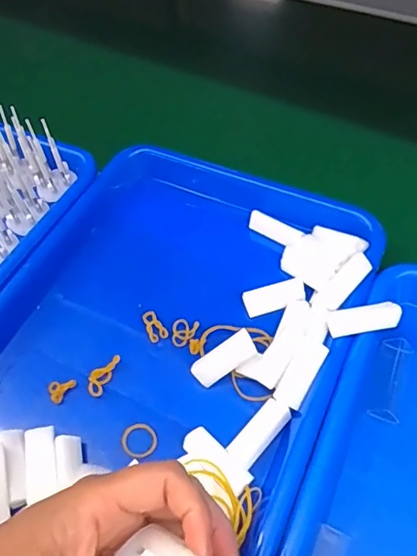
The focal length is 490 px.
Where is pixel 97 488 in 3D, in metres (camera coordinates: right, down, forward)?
(-0.050, 0.093, 0.223)

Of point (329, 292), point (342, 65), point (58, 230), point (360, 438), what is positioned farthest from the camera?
point (342, 65)

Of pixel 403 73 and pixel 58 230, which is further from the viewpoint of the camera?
pixel 403 73

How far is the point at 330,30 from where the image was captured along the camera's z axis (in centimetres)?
131.0

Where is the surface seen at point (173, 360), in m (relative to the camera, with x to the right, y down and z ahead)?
(-0.026, 0.060, 0.362)

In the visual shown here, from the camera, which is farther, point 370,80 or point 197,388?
point 370,80

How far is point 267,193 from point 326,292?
0.365 feet

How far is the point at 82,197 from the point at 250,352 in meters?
0.20

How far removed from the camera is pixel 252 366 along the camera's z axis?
1.107ft

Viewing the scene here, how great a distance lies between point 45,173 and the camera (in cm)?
42.2

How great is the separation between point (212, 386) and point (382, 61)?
1363 mm

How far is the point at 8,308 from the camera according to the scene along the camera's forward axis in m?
0.37

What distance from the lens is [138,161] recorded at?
43.9 cm

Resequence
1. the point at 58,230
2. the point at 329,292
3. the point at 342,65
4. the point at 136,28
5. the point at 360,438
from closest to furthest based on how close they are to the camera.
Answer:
the point at 360,438 → the point at 329,292 → the point at 58,230 → the point at 136,28 → the point at 342,65

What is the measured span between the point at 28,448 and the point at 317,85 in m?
1.43

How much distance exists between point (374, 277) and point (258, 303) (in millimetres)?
86

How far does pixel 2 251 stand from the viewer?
389 mm

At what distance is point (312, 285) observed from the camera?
0.37m

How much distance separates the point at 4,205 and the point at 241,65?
1143 mm

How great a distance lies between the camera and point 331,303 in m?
0.35

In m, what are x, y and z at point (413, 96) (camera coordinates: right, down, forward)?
(0.628, -0.559, 1.477)

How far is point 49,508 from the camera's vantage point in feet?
0.73
